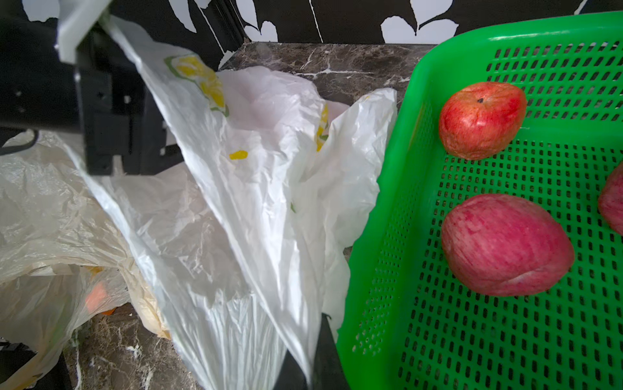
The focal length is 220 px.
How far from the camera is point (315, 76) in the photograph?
1.488ft

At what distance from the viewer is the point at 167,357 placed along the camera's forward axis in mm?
269

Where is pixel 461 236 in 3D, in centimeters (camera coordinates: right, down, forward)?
(11.8, 2.6, 16.8)

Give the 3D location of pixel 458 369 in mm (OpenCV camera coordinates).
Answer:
(125, 132, 182)

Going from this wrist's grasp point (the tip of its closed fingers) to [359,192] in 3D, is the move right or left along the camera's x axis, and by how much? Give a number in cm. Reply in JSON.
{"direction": "right", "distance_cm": 3.4}

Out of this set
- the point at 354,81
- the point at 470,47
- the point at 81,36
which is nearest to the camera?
the point at 81,36

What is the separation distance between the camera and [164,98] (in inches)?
4.63

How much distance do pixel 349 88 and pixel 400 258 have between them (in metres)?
0.308

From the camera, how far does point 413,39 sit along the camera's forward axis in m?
0.432

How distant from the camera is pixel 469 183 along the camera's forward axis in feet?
0.809

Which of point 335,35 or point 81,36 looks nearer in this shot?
point 81,36

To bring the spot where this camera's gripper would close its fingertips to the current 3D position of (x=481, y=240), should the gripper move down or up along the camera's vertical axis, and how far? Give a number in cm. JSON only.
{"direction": "up", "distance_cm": 2.4}

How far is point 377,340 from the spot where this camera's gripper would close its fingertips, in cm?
11.4

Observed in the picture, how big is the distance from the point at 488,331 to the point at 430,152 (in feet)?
0.580

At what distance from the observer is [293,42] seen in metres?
0.588

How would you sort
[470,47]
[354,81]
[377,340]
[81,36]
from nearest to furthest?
[81,36]
[377,340]
[470,47]
[354,81]

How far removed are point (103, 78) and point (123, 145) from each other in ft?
0.116

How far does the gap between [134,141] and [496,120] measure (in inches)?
11.71

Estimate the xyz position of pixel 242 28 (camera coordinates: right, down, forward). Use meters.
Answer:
(-0.199, -0.488, 0.663)

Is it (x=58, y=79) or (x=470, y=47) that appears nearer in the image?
(x=58, y=79)

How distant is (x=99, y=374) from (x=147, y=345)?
75mm

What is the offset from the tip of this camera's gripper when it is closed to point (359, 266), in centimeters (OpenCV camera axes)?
(3.2, -0.7, 6.1)

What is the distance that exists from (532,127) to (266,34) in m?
0.650

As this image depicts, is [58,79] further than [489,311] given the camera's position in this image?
No

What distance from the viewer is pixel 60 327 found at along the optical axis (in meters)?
0.296

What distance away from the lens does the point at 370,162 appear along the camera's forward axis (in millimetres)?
180

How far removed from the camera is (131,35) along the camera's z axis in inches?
5.13
